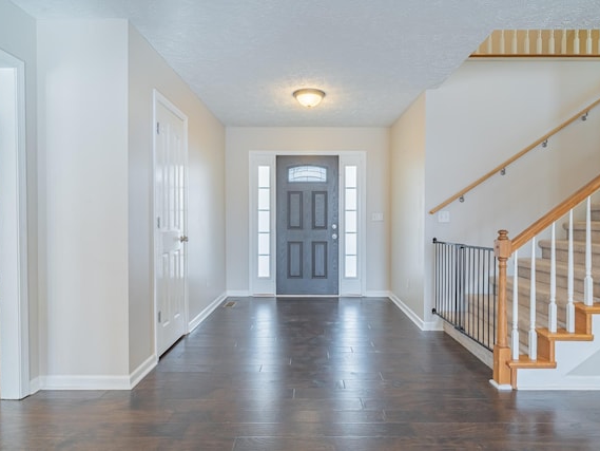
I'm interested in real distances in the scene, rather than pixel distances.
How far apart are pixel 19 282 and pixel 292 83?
8.94 ft

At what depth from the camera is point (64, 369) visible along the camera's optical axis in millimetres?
2542

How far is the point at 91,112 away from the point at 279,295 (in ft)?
12.2

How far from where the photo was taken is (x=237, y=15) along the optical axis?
2435 mm

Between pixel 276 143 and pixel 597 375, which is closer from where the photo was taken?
pixel 597 375

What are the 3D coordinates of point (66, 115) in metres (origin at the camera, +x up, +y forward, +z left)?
(0.72, 2.51, 1.52)

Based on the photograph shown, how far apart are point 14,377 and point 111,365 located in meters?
0.54

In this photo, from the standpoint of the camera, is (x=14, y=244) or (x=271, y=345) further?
(x=271, y=345)

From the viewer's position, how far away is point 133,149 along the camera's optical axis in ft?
8.51

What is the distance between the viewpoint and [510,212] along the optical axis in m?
3.85

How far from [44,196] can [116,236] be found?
1.75ft

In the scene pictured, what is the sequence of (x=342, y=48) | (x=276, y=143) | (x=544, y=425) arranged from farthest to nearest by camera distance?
(x=276, y=143) > (x=342, y=48) > (x=544, y=425)

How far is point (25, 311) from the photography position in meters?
2.41

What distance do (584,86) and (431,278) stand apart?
252 centimetres

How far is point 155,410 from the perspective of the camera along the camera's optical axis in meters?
2.23

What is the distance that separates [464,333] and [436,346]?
0.27 m

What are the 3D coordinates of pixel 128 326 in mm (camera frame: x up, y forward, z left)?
(-668, 2523, 1133)

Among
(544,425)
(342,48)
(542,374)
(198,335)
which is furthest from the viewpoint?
(198,335)

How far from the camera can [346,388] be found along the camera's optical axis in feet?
8.17

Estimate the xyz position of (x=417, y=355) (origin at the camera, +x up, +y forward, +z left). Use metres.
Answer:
(-1.07, 3.09, -0.96)

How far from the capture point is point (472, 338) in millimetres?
3051

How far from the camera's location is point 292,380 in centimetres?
262

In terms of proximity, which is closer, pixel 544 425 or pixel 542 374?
pixel 544 425
